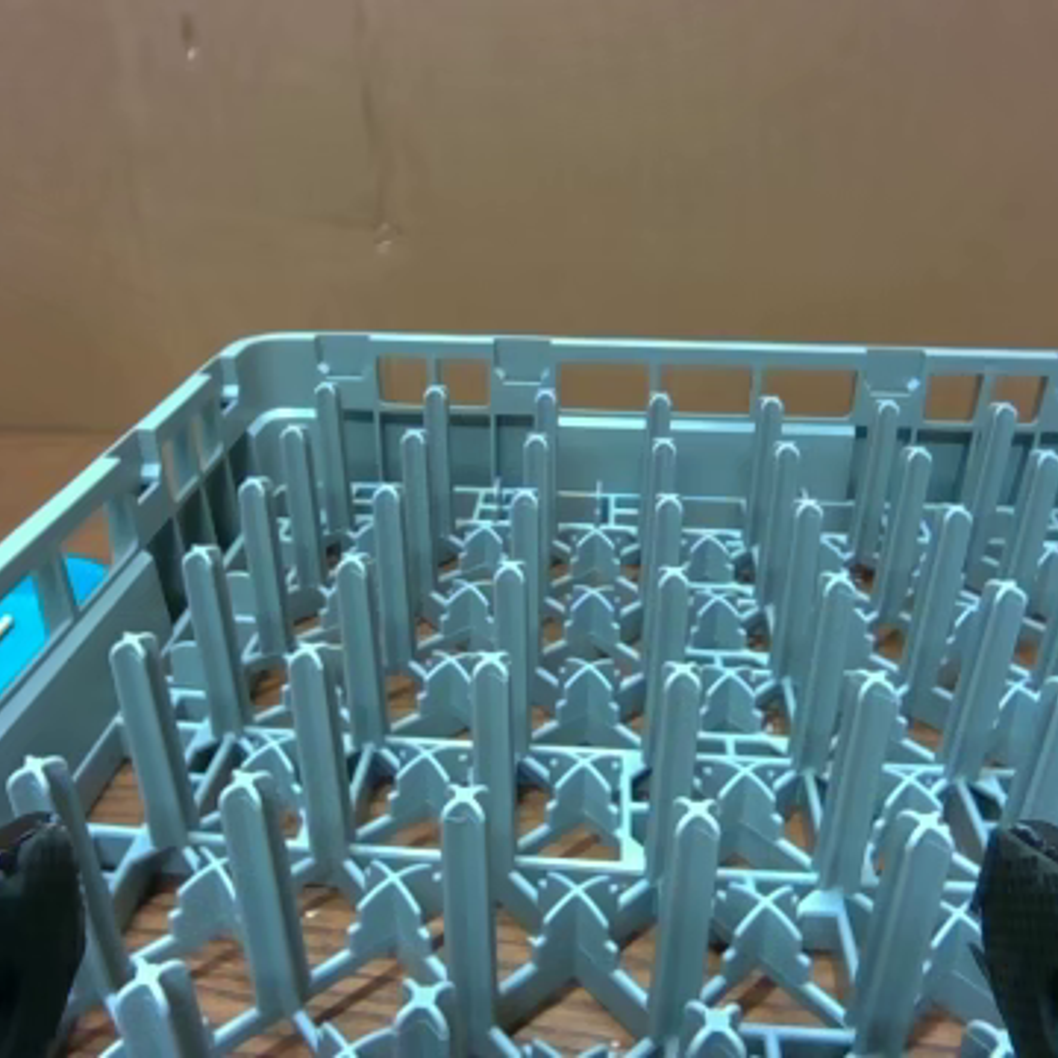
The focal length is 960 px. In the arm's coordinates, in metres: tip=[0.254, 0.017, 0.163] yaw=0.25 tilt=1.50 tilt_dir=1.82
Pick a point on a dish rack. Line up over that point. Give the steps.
Dish rack: pixel (592, 680)
Going straight down, the gripper lands: below the image
Error right in the image ~ 0.022 m
Error up in the image ~ 0.220 m
Image right, in the arm's axes = (cos(yaw), sin(yaw)) = (cos(0.25), sin(0.25)) = (0.969, 0.247)
Image up, in the arm's axes = (-sin(yaw), cos(yaw)) = (-0.247, 0.969)
Move = error right * image right + error up * image up = 0.022 * (0.969, 0.247) + 0.220 * (-0.247, 0.969) = (-0.033, 0.219) m
Goal = tip + move = (0.254, 0.017) + (-0.033, 0.219) = (0.221, 0.236) m
Length of the move = sqrt((-0.033)**2 + 0.219**2) = 0.221 m
Lined up to begin with (within 0.02 m)? 0.221 >= 0.02, so no
